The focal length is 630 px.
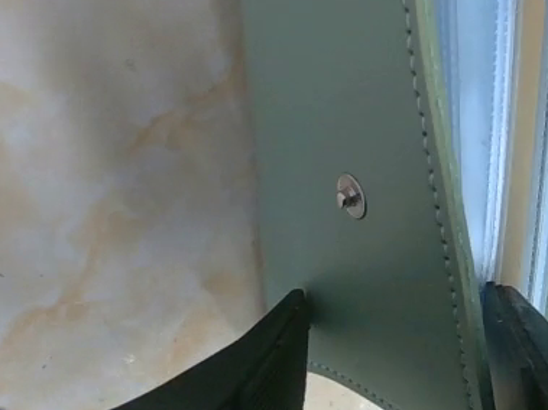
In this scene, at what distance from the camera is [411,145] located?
0.101m

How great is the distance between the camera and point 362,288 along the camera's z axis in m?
0.125

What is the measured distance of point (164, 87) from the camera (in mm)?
149

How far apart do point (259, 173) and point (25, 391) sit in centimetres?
7.2

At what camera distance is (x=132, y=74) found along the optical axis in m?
0.146

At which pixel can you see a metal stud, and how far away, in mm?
(353, 195), 120 mm

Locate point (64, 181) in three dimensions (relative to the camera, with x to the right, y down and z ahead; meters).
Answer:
(-0.044, -0.005, 0.145)

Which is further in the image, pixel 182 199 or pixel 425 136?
pixel 182 199

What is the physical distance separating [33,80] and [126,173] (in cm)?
2.6

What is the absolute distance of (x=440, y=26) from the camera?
118 millimetres

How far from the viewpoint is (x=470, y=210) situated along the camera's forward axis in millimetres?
131

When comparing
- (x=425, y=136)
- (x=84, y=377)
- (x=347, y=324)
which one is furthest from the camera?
(x=84, y=377)

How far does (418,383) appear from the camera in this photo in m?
0.117

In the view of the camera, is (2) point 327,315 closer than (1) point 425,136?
No

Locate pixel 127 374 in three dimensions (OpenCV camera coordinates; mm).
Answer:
(-34, 41, 160)

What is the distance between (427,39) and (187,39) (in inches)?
2.75

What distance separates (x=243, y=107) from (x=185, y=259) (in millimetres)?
40

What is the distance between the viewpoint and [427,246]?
0.105 m
